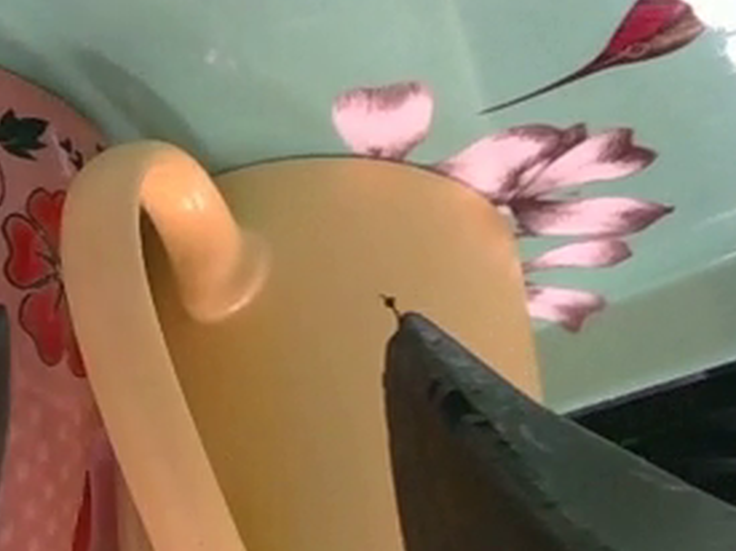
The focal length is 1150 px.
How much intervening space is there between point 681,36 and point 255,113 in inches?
2.74

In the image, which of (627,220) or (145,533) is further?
(627,220)

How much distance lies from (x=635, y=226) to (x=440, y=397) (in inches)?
5.37

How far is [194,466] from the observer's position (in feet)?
0.52

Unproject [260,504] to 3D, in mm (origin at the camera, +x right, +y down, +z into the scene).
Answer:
(-17, 34, 177)

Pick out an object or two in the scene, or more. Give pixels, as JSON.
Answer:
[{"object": "yellow mug", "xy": [365, 405]}]

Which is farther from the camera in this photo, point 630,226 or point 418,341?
point 630,226

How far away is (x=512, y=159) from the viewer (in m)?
0.21

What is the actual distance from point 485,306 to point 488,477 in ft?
0.39

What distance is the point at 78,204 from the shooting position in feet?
0.54

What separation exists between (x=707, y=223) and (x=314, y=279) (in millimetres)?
89

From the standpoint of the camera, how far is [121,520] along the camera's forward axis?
18.5 cm

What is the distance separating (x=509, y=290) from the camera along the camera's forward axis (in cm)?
22.1

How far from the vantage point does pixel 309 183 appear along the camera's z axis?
202 millimetres

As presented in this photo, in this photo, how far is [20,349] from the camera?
0.16m

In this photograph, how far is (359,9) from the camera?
0.576 ft

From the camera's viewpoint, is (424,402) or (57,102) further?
(57,102)

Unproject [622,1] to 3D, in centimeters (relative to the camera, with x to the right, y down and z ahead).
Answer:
(3.8, -4.2, 17.9)
